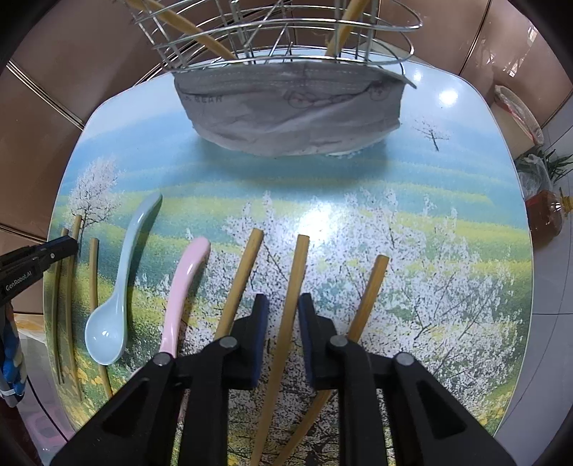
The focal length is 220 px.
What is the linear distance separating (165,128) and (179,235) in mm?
118

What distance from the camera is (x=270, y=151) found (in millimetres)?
123

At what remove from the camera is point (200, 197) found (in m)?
0.153

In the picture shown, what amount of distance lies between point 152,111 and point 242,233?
0.194 m

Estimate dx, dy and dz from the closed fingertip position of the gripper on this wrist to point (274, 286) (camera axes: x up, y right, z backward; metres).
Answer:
(0.009, -0.007, -0.005)

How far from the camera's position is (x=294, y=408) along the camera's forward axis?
0.116m

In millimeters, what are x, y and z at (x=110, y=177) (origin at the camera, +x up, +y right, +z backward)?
(69, -187, -175)

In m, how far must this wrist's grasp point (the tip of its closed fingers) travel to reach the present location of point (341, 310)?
0.035

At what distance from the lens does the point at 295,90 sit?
0.084 meters

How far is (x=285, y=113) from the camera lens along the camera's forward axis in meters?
0.095

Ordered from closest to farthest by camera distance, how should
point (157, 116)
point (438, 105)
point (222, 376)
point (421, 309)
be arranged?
point (222, 376) → point (421, 309) → point (438, 105) → point (157, 116)

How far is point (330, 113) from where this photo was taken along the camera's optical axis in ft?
0.299

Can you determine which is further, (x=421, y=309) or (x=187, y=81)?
(x=421, y=309)

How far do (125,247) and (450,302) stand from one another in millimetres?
241

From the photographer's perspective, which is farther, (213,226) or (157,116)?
(157,116)

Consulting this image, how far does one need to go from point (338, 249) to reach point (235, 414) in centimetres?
13.8

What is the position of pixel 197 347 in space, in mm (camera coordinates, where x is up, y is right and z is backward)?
(-73, -60, -131)

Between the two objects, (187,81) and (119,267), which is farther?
(119,267)

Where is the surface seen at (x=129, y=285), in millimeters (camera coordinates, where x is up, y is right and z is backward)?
(-37, -127, -147)

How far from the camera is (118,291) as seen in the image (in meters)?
0.136

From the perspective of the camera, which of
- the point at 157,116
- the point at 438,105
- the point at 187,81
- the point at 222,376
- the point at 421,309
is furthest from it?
the point at 157,116

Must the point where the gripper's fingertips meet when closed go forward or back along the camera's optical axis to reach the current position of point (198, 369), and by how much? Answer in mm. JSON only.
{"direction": "back", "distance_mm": 69}

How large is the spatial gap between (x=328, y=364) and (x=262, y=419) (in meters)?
0.096

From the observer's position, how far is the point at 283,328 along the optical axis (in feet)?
0.416

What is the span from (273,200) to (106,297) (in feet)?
0.572

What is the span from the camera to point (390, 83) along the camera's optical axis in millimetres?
76

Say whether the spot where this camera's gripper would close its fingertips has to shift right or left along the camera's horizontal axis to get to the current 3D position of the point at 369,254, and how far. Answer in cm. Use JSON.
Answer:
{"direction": "right", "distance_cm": 5.3}
